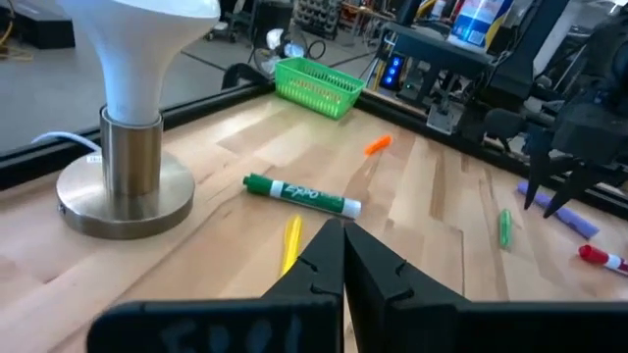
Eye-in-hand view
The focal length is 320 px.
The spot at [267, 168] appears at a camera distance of 0.362 metres.
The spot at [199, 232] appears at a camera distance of 0.254 metres.
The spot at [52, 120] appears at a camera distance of 1.741 metres.
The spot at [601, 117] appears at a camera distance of 0.279 metres.
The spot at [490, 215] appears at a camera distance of 0.421 metres.
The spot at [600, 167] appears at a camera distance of 0.314 metres.
